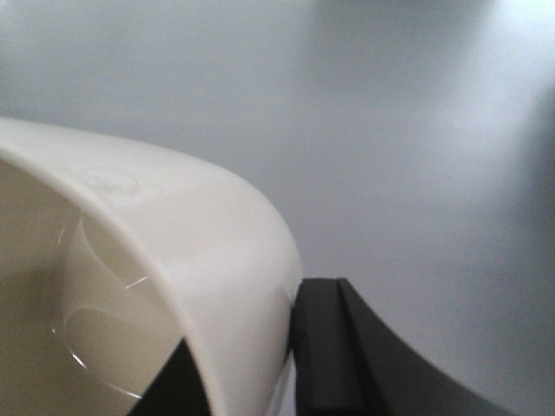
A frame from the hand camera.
[request] The spot at pixel (152, 310) further away than the spot at pixel (498, 68)?
[reply] No
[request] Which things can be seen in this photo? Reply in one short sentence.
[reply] A pale, cream-coloured rounded object with a hollow, a dark gripper finger and a plain grey surface are in view.
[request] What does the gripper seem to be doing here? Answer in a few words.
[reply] Gripping or reaching for a pale, hollow object
[request] Pick the nearer of the spot at pixel (244, 375) and the spot at pixel (29, 107).
[reply] The spot at pixel (244, 375)
[request] Compute the depth of the spot at pixel (300, 30) in camera coordinates. Use inches. Roughly is fine. Write numbers in words.
[reply] Seventy-two inches
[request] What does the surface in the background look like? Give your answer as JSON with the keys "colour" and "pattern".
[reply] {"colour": "grey", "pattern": "plain"}
[request] From where this photo was taken, how far away is the point @ (173, 217) in inches? Roughly is fine. Write numbers in words.
[reply] Three inches
